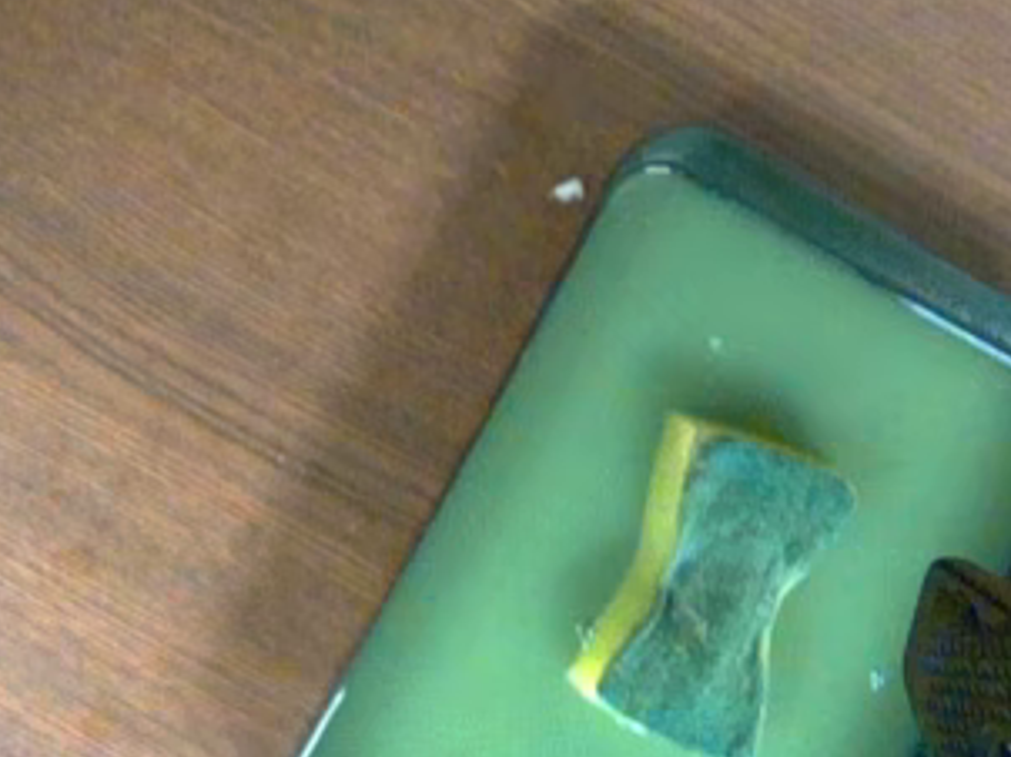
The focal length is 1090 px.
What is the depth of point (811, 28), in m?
0.36
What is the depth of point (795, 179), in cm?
32.7
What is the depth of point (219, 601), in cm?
34.6
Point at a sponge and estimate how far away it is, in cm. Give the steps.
Position in the image: (751, 507)
Opposite edges: (655, 731), (767, 445)
Span in the image = sqrt((767 - 655)^2 + (731 - 445)^2) = 307 px
Physical span ≈ 9.1 cm
Distance = focal length * physical span / span in the image = 1090 * 9.1 / 307 = 32.3 cm
